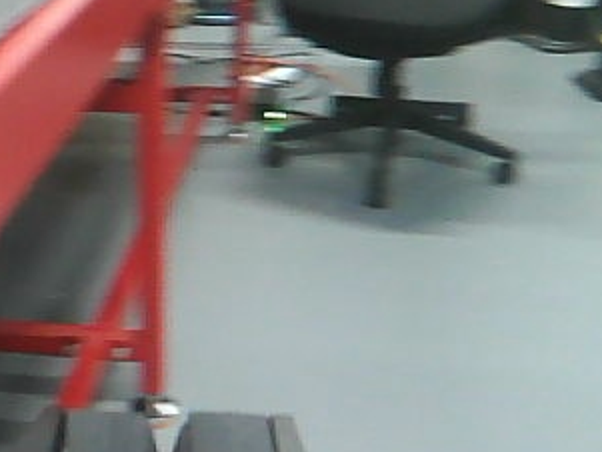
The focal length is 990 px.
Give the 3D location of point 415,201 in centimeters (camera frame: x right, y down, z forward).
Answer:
(27.1, -5.9, 247.0)

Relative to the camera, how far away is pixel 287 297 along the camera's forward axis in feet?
6.555

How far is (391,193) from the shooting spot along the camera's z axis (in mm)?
2504

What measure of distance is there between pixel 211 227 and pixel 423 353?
2.204ft

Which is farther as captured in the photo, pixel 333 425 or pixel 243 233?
pixel 243 233

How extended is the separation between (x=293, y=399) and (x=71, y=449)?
62.39 inches

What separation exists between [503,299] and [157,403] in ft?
2.576

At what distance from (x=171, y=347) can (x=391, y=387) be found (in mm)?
398

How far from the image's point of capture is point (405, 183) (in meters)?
2.566

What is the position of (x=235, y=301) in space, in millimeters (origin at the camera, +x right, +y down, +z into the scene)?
(-129, 150, 1970)

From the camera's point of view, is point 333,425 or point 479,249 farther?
point 479,249

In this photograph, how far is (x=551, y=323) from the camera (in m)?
1.951

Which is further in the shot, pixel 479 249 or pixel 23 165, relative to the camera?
pixel 479 249

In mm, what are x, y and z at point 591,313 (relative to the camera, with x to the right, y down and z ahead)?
(543, 168, 1991)

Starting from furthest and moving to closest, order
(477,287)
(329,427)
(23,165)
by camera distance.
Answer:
1. (477,287)
2. (329,427)
3. (23,165)

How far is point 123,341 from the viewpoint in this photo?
1547mm

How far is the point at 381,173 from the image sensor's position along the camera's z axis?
2.456 meters

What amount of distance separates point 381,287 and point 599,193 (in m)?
0.754

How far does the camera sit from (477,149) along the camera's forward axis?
2.582 m

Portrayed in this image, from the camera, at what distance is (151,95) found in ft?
4.524

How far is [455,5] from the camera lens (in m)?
2.358

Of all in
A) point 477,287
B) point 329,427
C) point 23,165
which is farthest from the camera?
point 477,287

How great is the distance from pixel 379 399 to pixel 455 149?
1266 mm
